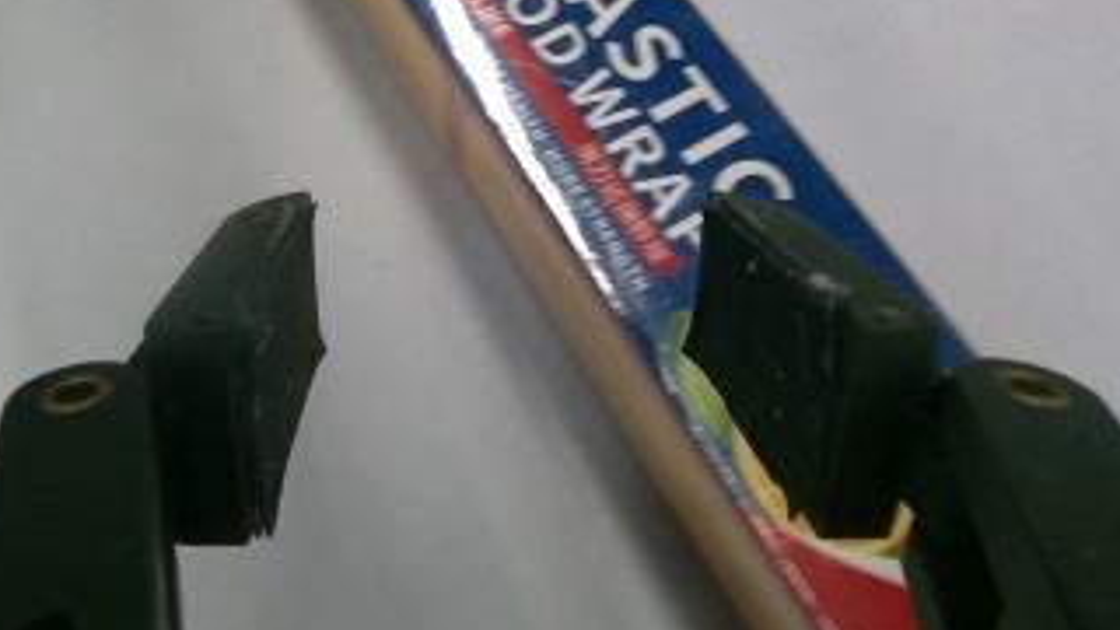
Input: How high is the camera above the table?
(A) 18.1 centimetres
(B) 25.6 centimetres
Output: A
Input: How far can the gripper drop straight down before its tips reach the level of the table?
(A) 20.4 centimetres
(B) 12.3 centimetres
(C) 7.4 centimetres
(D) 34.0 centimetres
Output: C
